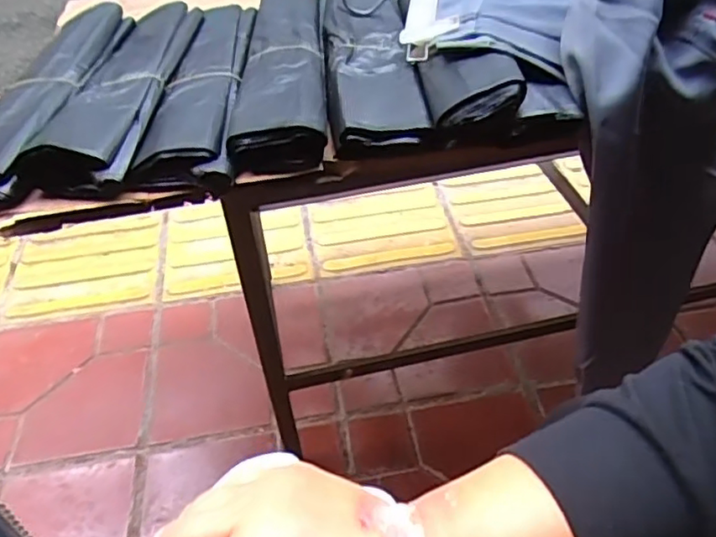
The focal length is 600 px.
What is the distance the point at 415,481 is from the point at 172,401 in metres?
0.423

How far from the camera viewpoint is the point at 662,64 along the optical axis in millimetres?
538

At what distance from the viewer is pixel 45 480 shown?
0.924 meters

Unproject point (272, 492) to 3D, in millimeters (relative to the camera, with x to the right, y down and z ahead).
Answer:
(-38, 100, 274)

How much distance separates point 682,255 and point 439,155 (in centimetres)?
30.0

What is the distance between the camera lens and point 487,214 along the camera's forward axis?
1.336 meters

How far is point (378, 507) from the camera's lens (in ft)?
0.933

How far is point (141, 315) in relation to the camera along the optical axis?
1134 millimetres

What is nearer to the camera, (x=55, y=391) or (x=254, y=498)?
(x=254, y=498)

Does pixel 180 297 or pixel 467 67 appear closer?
pixel 467 67

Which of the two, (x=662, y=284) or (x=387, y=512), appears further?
(x=662, y=284)

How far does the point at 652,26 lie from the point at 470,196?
2.790 feet

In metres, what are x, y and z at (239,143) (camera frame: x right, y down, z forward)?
(-0.101, -0.107, 0.512)

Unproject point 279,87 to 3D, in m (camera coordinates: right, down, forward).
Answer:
(-0.073, -0.169, 0.557)

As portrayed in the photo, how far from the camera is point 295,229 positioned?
126.7cm

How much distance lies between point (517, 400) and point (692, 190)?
0.497 m

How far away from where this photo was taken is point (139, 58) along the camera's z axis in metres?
0.631

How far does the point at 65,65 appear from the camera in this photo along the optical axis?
0.653 m

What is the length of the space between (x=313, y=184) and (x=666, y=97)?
325 millimetres

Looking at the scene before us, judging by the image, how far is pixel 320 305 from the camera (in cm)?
112.4

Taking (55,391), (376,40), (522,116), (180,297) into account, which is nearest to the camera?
(522,116)

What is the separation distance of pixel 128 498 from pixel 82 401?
0.215 meters

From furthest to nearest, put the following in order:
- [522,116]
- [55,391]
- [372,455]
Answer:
[55,391], [372,455], [522,116]
